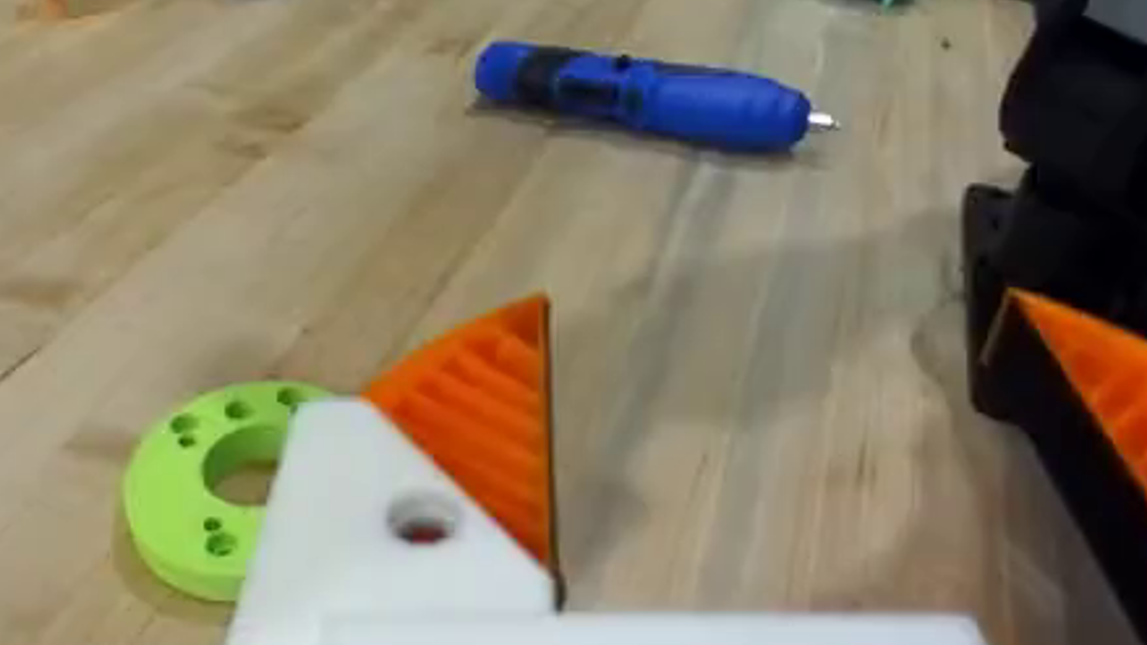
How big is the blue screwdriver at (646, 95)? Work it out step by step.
Actual span ≈ 22.6 cm
Edges: (476, 67), (834, 127)
Span in the image = √((834 - 476)² + (127 - 67)²) = 363 px
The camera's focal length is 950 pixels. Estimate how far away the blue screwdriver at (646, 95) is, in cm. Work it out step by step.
Distance = focal length · actual span / span in the image = 950 · 22.6 / 363 = 59.1 cm
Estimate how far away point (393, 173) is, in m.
0.526
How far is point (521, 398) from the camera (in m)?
0.165
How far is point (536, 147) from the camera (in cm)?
56.6
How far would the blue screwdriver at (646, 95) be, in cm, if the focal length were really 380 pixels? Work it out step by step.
Distance = focal length · actual span / span in the image = 380 · 22.6 / 363 = 23.7 cm
